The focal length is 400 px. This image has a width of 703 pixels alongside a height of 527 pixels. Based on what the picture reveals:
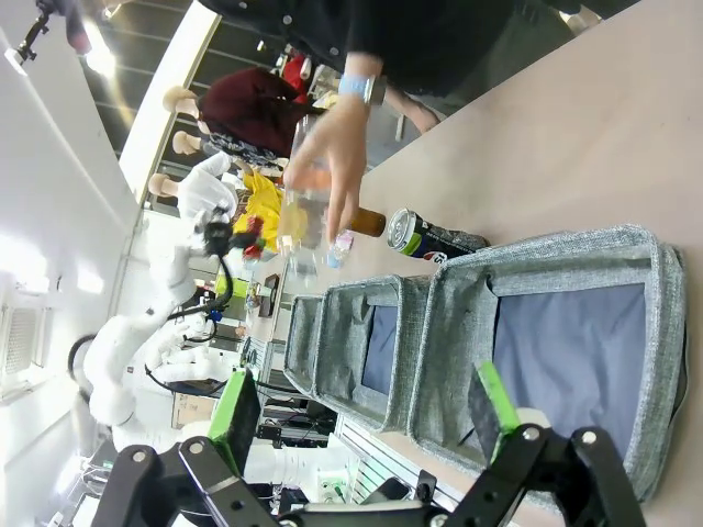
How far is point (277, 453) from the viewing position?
0.961 m

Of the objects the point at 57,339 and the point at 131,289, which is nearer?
the point at 57,339

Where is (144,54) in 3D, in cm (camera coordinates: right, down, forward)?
(-270.7, -282.6, 414.5)

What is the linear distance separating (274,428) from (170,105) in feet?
6.657

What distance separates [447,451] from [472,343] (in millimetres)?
143

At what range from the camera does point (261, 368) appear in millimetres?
2312

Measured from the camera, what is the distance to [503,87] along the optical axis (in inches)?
21.25

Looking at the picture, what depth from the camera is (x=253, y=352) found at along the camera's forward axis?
259.2 cm

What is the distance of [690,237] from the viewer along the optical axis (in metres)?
0.248

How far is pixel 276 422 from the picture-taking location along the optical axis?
7.685ft

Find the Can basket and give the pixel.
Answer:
(571, 258)

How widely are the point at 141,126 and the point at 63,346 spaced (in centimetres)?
308.3

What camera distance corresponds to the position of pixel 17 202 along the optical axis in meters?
1.942

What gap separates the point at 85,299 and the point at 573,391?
179.57 inches

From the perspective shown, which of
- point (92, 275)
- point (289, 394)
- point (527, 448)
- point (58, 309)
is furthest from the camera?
point (92, 275)

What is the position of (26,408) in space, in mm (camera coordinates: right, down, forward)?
(-2647, 1120, 2313)

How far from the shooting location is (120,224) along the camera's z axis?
4566mm

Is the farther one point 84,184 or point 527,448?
point 84,184
